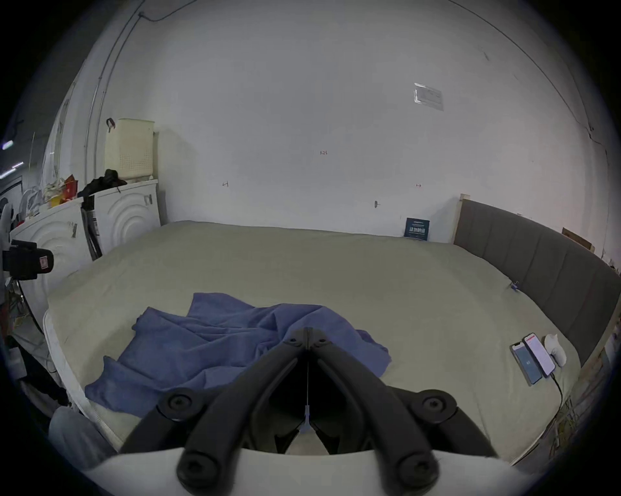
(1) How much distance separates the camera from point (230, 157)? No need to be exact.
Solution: Approximately 40 inches
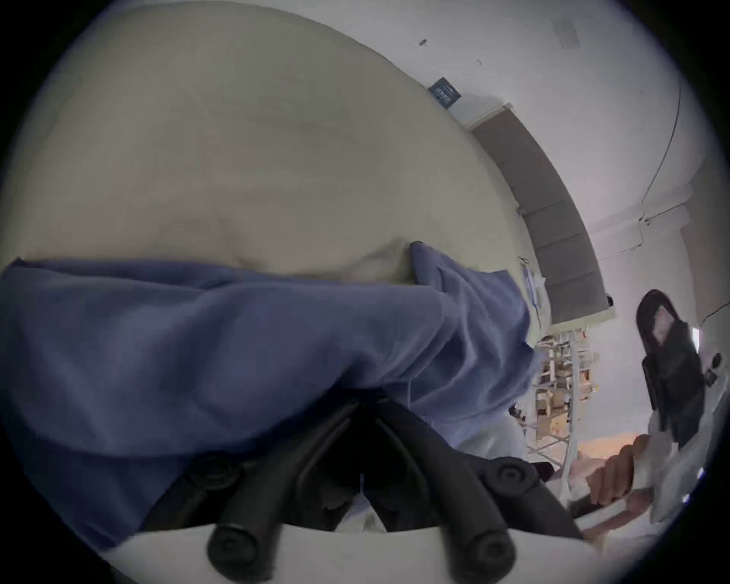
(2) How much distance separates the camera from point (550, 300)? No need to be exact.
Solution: Approximately 26 inches
